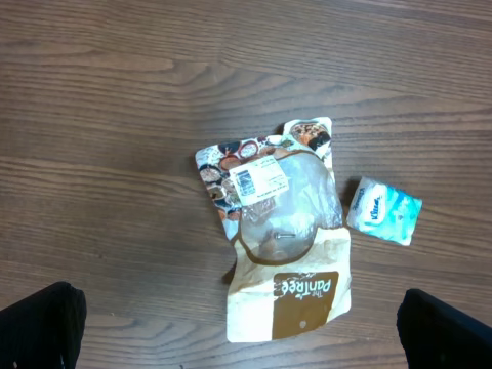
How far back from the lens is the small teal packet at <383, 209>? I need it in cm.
33.3 centimeters

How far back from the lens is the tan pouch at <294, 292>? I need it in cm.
32.5 centimeters

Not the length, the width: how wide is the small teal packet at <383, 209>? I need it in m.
0.073 meters

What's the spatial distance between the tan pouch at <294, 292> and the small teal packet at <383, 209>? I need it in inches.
4.8 inches

